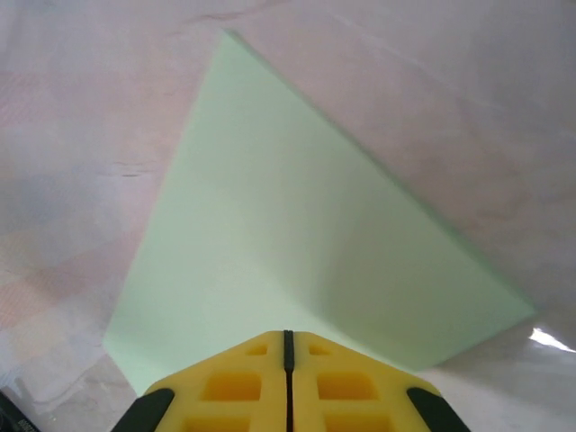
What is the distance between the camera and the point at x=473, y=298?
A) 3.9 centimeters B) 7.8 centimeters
B
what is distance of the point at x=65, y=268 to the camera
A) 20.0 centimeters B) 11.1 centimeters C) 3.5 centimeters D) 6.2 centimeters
A
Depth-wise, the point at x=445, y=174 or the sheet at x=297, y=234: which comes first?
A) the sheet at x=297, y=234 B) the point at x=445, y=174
B
